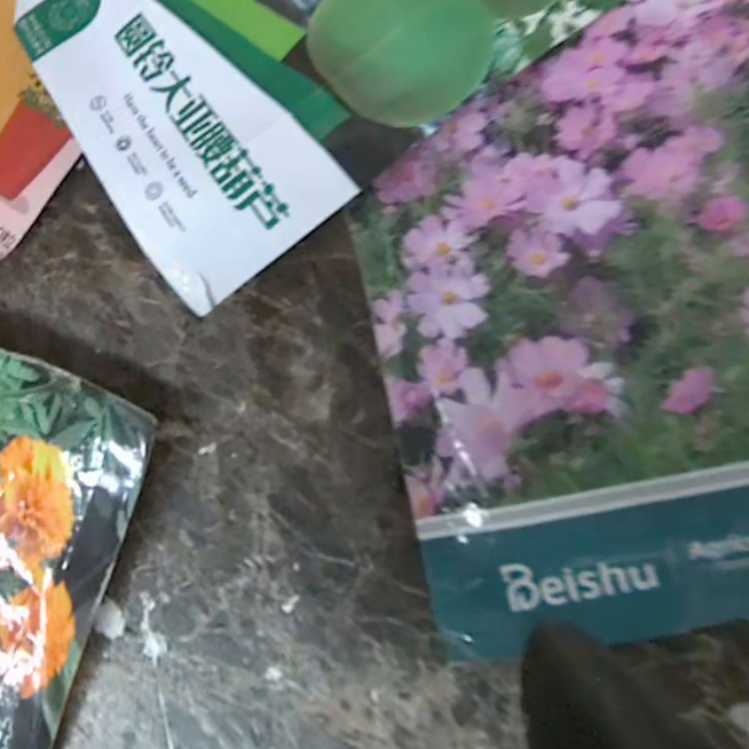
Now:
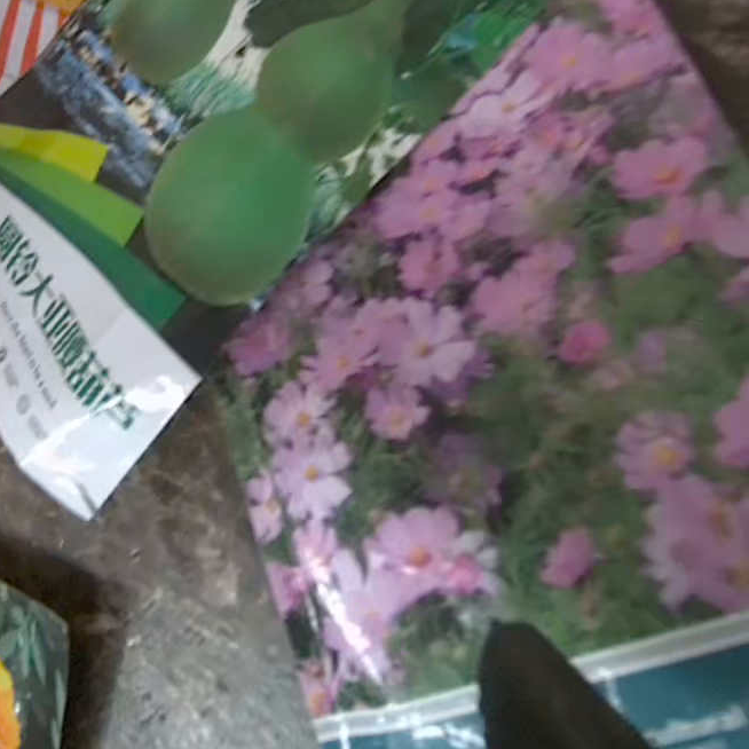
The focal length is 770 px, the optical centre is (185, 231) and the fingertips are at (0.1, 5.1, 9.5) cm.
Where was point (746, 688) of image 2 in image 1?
out of view
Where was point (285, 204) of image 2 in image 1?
[465, 47]
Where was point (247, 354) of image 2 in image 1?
[391, 185]
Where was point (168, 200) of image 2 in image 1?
[335, 25]
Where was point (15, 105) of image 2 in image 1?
out of view
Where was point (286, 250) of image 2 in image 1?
[464, 87]
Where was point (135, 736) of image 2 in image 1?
[198, 538]
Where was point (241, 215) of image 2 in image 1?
[416, 50]
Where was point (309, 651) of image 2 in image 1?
[419, 458]
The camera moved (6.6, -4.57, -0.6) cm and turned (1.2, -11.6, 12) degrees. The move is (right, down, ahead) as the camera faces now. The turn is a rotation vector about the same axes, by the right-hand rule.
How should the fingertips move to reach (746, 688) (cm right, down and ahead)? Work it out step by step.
Same point in image 1: out of view, so can't triangulate
Depth by eye ≈ 12.0 cm
Right of the camera ≈ 8.8 cm
Down from the camera ≈ 6.7 cm
Offset = (right, down, depth) - fingertips = (8.8, 6.7, 12.0) - (0.1, 5.1, 9.5) = (8.7, 1.6, 2.5) cm
Would closing now pinch that exact spot? no
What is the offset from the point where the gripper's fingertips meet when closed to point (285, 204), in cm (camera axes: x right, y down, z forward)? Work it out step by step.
Same point in image 1: (465, 47)
Lens distortion: small
With the camera's turn undone = (465, 47) rotated by (-1.2, 11.6, -12) degrees = (606, -29)
Parallax in x = 606 - 285 = 321 px
Pixels from centre = 606 - 185 = 421 px
Depth = (focal length · move right - pixels from centre · move ahead) / parallax = (770 · 6.6 - 421 · (-0.6)) / 321 = (5082 - (-252.6)) / 321 = 5334.6 / 321 = 16.6 cm
Right of the camera = (x - centre x) · depth / focal length = (285 - 185) · 16.6 / 770 = 2.2 cm
Down from the camera = (y - centre y) · depth / focal length = (204 - 231) · 16.6 / 770 = -0.6 cm
Offset = (right, down, depth) - fingertips = (2.2, -0.6, 16.6) - (0.1, 5.1, 9.5) = (2.1, -5.7, 7.1) cm
Would closing now pinch that exact spot? no
